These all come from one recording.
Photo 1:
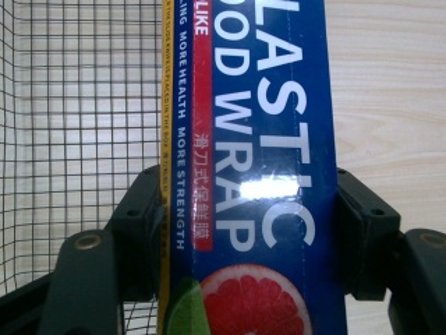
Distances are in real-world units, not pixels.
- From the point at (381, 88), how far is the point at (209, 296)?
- Between the point at (381, 88) and the point at (209, 296), the distance is 27.8cm.
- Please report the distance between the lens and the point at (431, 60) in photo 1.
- Relative to the camera, the point at (431, 60) in photo 1 sits at a depth of 28.8cm.
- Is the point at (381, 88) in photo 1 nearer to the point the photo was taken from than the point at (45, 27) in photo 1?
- no
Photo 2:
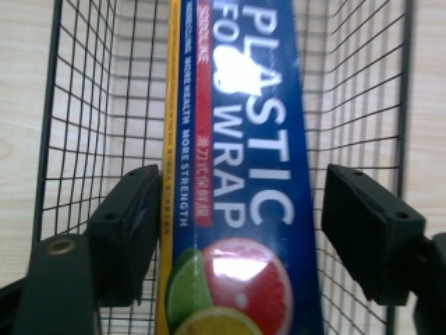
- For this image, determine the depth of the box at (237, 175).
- The camera is separated from the box at (237, 175) by 7.7cm.
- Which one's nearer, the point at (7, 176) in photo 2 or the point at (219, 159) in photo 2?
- Of the point at (7, 176) in photo 2 and the point at (219, 159) in photo 2, the lower depth value goes to the point at (219, 159) in photo 2.
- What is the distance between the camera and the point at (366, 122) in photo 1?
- The point at (366, 122) in photo 1 appears at a camera distance of 28.0cm.
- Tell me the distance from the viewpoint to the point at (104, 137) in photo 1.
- The picture puts the point at (104, 137) in photo 1 at a depth of 25.0cm.
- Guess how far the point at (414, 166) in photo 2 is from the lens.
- The point at (414, 166) in photo 2 has a depth from the camera of 21.2cm.
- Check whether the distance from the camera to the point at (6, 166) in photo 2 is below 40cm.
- yes
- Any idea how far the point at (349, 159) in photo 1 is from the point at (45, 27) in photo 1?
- In the real scene, the point at (349, 159) in photo 1 and the point at (45, 27) in photo 1 are separated by 28.5cm, point to point.
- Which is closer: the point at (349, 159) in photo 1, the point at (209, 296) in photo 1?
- Of the point at (349, 159) in photo 1 and the point at (209, 296) in photo 1, nearest the camera position is the point at (209, 296) in photo 1.
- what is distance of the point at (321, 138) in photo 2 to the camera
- The picture puts the point at (321, 138) in photo 2 at a depth of 20.6cm.
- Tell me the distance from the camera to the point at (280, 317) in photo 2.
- The point at (280, 317) in photo 2 appears at a camera distance of 7.1cm.
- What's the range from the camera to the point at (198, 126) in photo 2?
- From where the picture was taken, the point at (198, 126) in photo 2 is about 7.9cm away.
